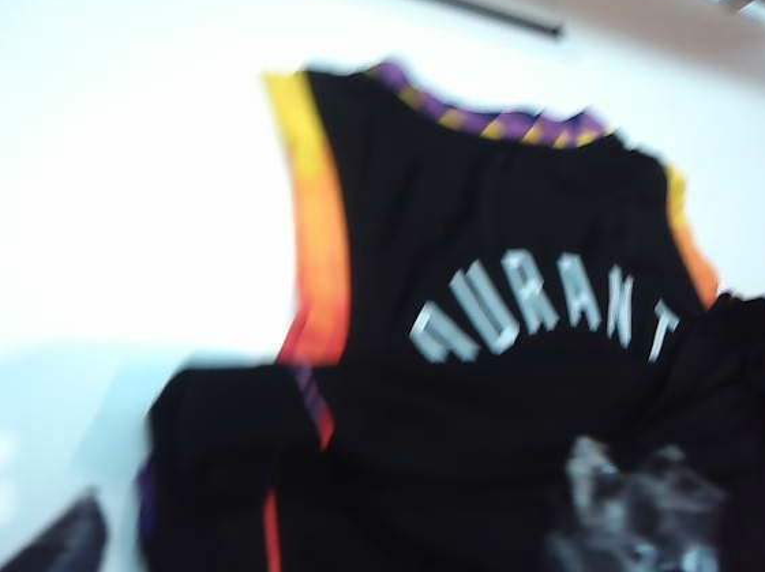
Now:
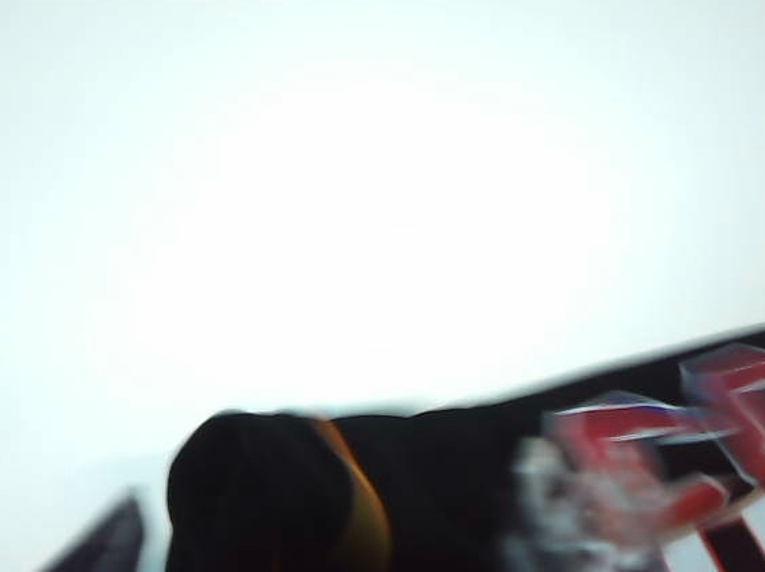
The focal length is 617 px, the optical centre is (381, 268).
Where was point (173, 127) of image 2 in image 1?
[207, 86]
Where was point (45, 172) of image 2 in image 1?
[57, 102]
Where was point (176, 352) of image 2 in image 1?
[176, 347]
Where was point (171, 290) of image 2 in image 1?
[179, 275]
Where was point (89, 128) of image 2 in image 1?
[114, 63]
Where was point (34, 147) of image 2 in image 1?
[48, 69]
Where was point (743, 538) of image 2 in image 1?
out of view
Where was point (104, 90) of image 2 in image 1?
[137, 22]
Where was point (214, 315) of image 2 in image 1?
[222, 313]
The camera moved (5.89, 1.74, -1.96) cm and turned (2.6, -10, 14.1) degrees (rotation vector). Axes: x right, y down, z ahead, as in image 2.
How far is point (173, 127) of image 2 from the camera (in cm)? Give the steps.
Same point in image 1: (207, 86)
Lens distortion: small
Corrected for the turn = (207, 86) rotated by (-2.6, 10, -14.1) degrees = (286, 155)
Parallax in x = 286 - 173 = 113 px
Pixels from centre = 286 - 381 = -95 px
Depth = (focal length * move right - pixels from centre * move ahead) / parallax = (617 * 5.89 - (-95) * (-1.96)) / 113 = (3634.13 - 186.2) / 113 = 3447.93 / 113 = 30.5 cm
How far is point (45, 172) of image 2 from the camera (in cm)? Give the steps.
Same point in image 1: (57, 102)
Lens distortion: small
Corrected for the turn = (57, 102) rotated by (-2.6, 10, -14.1) degrees = (161, 207)
Parallax in x = 161 - 45 = 116 px
Pixels from centre = 161 - 381 = -220 px
Depth = (focal length * move right - pixels from centre * move ahead) / parallax = (617 * 5.89 - (-220) * (-1.96)) / 116 = (3634.13 - 431.2) / 116 = 3202.93 / 116 = 27.6 cm
